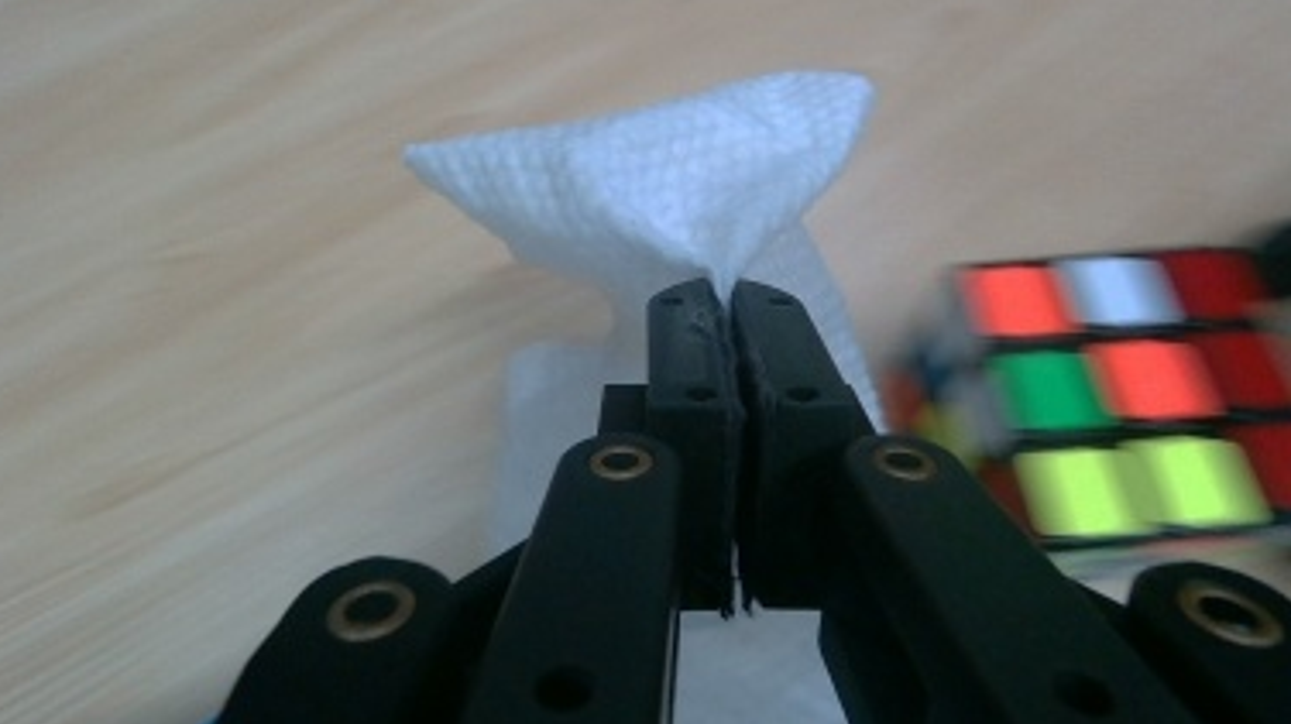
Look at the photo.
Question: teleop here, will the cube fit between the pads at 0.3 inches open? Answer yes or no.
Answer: No.

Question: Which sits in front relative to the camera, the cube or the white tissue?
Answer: Of the cube and the white tissue, the camera is closer to the white tissue.

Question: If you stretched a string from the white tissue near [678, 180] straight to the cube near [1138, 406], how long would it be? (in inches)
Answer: distance from the white tissue to the cube is roughly 3.7 inches

